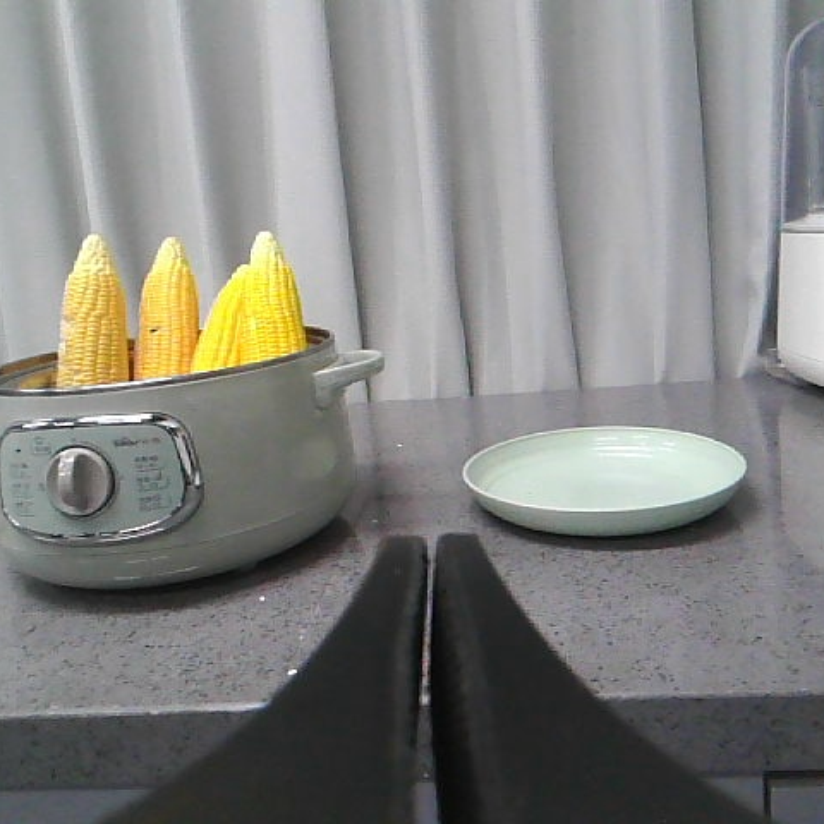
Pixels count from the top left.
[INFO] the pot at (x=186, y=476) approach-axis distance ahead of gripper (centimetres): 33.9
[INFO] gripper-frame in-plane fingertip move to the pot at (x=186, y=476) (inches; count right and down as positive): [-5.4, 6.1]
